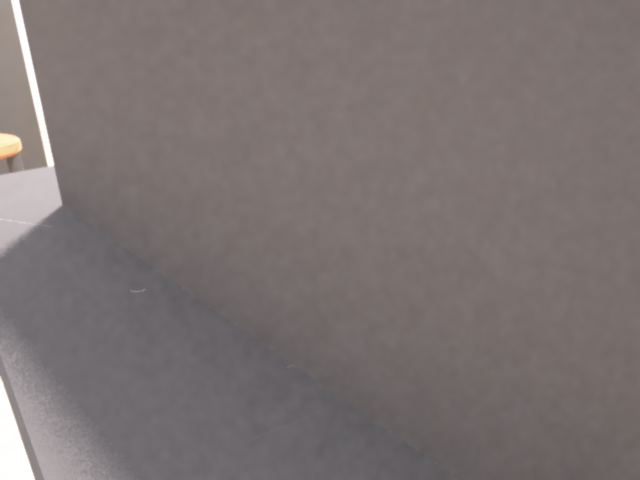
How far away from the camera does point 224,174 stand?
225 millimetres

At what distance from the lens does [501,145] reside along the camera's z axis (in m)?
0.132

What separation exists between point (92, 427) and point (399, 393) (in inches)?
4.15

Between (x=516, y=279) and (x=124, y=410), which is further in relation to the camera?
(x=124, y=410)

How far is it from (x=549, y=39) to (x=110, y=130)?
0.235 metres

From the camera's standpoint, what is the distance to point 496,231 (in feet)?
0.458

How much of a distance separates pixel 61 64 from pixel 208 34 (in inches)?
6.05

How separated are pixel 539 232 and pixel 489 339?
0.035m

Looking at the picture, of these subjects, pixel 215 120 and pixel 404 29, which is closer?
pixel 404 29

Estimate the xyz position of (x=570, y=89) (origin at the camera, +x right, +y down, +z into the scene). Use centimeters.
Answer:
(5.0, -3.0, 11.6)

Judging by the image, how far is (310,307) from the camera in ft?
0.682

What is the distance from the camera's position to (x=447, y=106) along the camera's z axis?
139 millimetres

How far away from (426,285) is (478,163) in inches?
1.58

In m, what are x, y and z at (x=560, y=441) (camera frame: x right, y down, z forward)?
(0.060, 0.050, 0.144)

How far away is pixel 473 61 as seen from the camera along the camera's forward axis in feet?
0.429

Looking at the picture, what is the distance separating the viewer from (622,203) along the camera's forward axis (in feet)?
0.379

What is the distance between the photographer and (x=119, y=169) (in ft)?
0.986

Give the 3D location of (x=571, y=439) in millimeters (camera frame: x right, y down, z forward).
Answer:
(61, 49, 141)

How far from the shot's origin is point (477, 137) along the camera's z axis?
136 millimetres

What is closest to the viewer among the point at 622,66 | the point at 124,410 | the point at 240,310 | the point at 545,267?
the point at 622,66

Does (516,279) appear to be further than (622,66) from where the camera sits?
Yes

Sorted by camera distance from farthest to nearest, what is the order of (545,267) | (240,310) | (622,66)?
(240,310), (545,267), (622,66)
